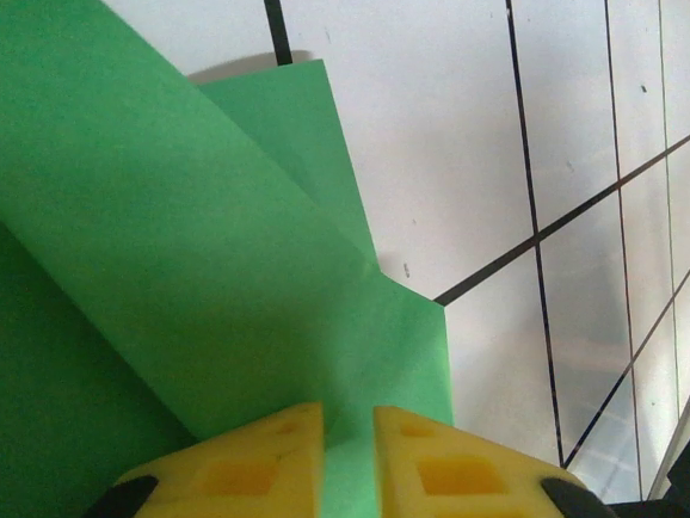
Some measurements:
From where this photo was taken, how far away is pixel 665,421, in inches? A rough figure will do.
Estimated at 13 in.
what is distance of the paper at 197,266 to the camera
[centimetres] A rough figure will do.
8 cm from the camera.
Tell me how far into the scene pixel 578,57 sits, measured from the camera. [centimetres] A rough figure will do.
That's 20 cm.
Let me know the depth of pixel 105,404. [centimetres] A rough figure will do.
Roughly 7 cm from the viewpoint.
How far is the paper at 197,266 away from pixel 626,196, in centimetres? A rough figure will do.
roughly 25 cm
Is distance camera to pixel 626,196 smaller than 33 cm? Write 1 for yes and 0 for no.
1
